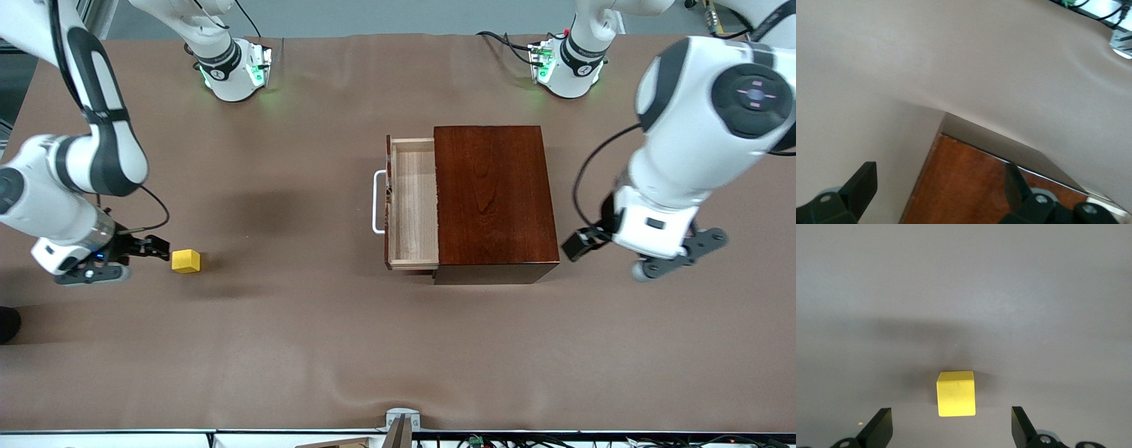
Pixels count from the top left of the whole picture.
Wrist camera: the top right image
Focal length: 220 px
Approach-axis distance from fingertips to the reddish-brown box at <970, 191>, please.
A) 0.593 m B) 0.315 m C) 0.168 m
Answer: C)
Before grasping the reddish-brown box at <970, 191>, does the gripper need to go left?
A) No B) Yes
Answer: A)
